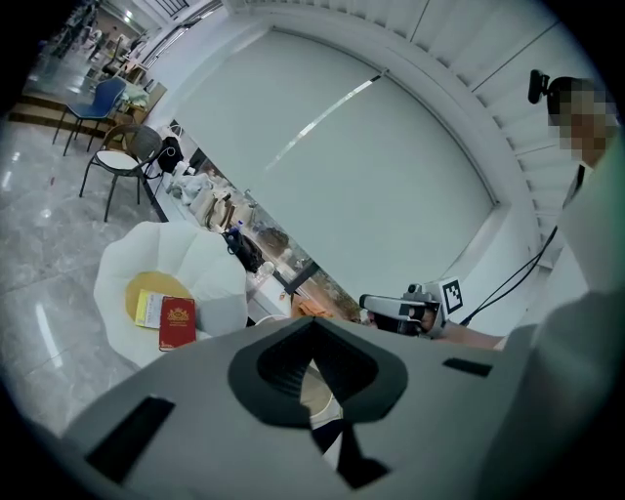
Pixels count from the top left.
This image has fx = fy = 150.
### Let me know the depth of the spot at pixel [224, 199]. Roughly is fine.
About 42 in.

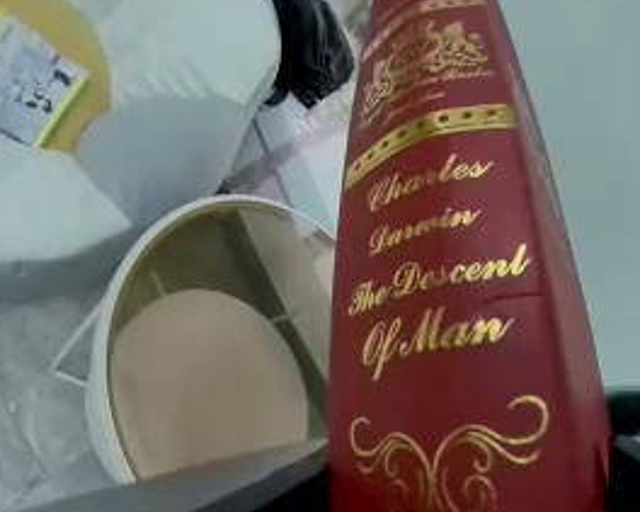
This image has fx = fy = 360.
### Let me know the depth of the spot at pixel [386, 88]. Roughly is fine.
About 4 in.

